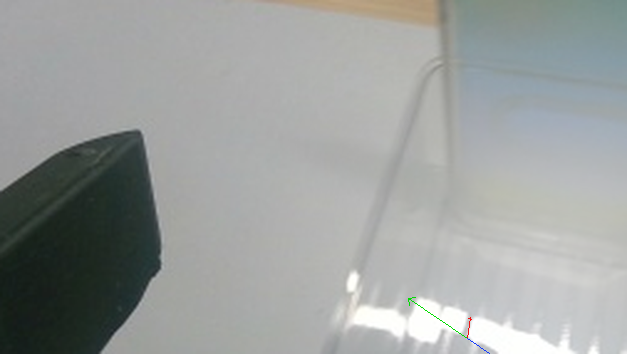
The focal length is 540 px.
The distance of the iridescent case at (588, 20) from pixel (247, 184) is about 169 mm.
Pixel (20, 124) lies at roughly 326 mm from the camera.
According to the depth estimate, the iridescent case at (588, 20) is 130 mm from the camera.
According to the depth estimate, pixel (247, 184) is 258 mm from the camera.
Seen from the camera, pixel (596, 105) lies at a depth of 150 mm.
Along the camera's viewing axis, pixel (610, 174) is 170 mm out.
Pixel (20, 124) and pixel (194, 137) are 114 mm apart.
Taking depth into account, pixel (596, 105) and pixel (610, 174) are 33 mm apart.
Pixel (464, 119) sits 177 mm from the camera.
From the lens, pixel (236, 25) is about 312 mm away.
